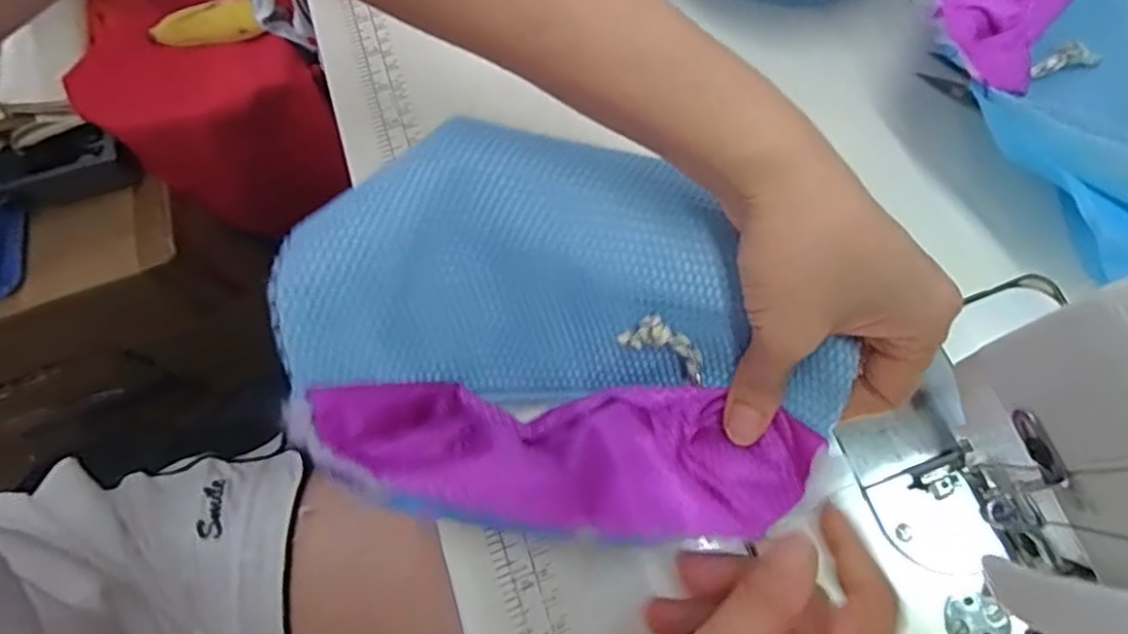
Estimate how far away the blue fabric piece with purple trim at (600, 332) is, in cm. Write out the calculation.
Edge pixels: (275, 343), (855, 343)
Real size ≈ 22.9 cm
Size in the image = 855 − 275 = 580 px
Focal length ≈ 650 px
Depth = focal length × real size / size in the image = 650 × 22.9 / 580 = 25.7 cm
